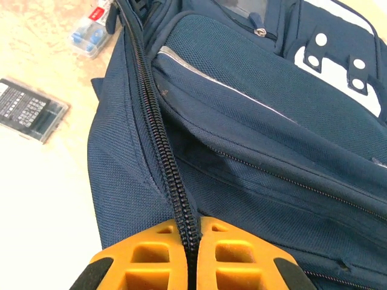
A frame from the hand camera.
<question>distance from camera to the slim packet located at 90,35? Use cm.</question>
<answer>32.0</answer>
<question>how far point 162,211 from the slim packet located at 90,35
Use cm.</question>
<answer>30.9</answer>
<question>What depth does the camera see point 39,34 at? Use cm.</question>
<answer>31.8</answer>
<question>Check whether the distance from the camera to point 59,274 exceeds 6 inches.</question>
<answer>Yes</answer>
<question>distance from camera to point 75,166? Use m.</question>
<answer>0.275</answer>
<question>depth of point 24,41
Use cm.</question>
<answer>31.1</answer>
